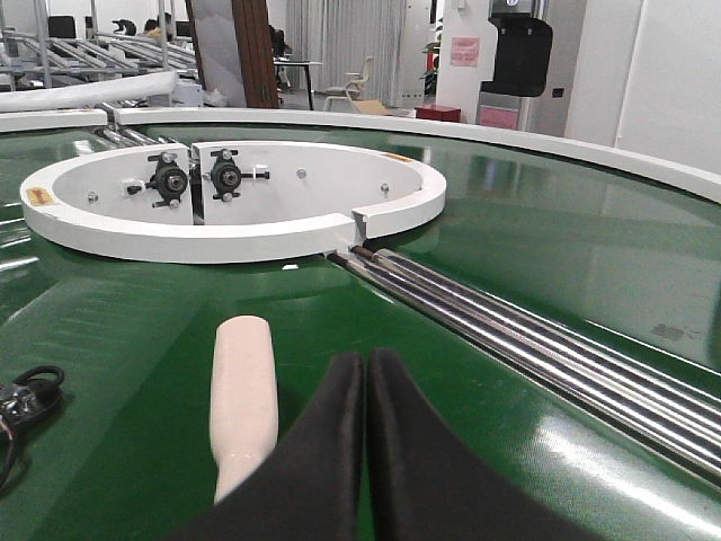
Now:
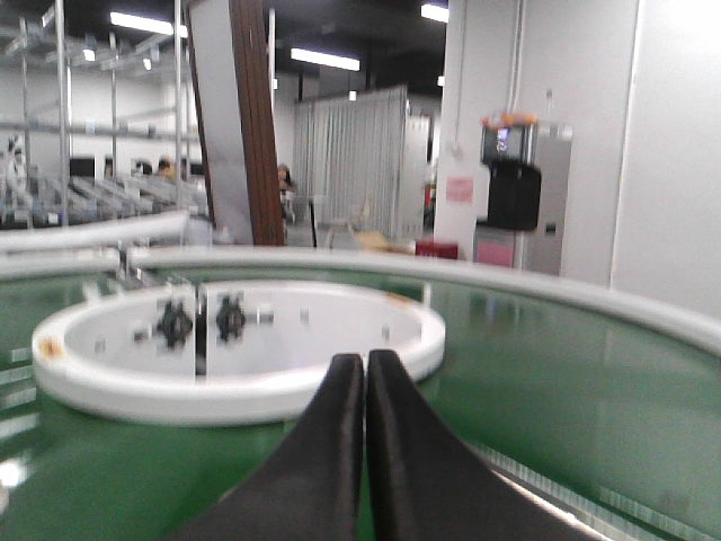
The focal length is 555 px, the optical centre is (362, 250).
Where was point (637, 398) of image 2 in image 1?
[633, 243]
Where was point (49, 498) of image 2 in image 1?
[50, 327]
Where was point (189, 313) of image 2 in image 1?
[183, 170]
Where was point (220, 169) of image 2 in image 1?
[207, 27]
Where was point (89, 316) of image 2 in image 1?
[78, 167]
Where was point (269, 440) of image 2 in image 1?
[271, 275]
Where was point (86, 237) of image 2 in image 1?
[70, 98]
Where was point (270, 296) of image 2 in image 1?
[266, 155]
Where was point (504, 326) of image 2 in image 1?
[504, 181]
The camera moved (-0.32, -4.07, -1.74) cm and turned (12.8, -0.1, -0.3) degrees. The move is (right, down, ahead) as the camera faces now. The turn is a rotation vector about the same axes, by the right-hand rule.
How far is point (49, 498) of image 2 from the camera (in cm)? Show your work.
Same point in image 1: (50, 327)
Lens distortion: small
Corrected for the turn = (50, 327) rotated by (-12.8, 0.1, 0.3) degrees = (32, 458)
Shift in y = 458 - 498 = -40 px
Pixels from centre = 458 - 250 = 208 px
Depth = (focal length × move down - pixels from centre × move ahead) / shift = (555 × (-4.07) - 208 × (-1.74)) / (-40) = (-2258.85 - (-361.92)) / (-40) = -1896.93 / (-40) = 47.4 cm
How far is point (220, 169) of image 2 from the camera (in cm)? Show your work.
Same point in image 1: (207, 27)
Lens distortion: small
Corrected for the turn = (207, 27) rotated by (-12.8, 0.1, 0.3) degrees = (218, 161)
Shift in y = 161 - 169 = -8 px, too small to triangulate
Estimated depth ≈ 236.8 cm
